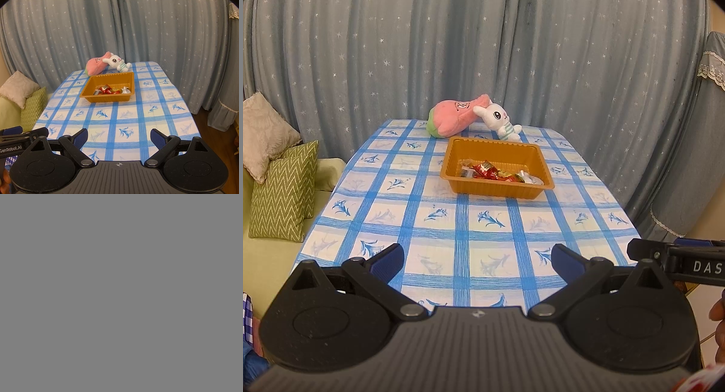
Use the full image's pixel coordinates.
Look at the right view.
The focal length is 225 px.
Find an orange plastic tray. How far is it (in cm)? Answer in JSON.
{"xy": [499, 148], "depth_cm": 66.3}
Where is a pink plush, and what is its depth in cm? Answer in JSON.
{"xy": [453, 119], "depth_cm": 73.4}
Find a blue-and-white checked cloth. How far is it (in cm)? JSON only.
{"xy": [471, 223], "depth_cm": 48.0}
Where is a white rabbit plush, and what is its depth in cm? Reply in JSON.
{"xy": [499, 120], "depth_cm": 73.8}
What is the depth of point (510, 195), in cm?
55.4
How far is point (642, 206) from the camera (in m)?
1.349
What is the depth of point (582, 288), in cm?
6.8
